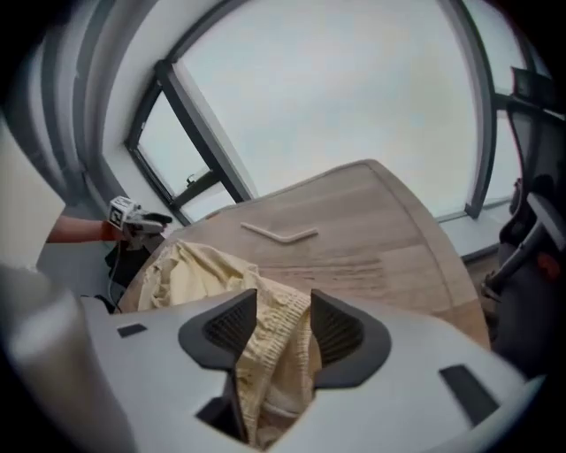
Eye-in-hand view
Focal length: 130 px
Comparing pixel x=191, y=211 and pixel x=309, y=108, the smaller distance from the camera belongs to pixel x=309, y=108.
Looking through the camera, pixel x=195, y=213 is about 122 centimeters away.
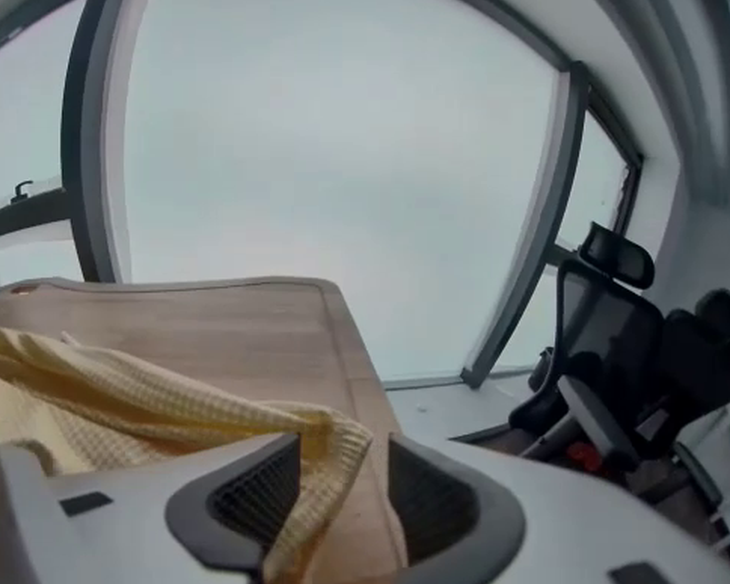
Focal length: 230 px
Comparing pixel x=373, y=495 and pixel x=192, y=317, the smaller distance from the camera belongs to pixel x=373, y=495.
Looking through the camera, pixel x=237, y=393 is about 16 centimeters away.
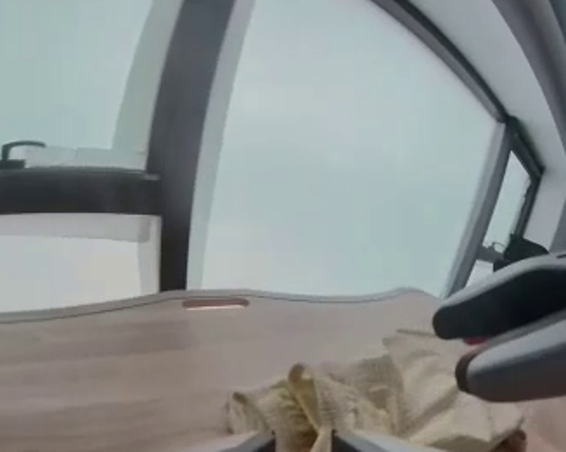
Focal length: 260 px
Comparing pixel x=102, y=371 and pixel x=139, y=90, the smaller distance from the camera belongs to pixel x=102, y=371.
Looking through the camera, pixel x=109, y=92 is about 61 centimeters away.
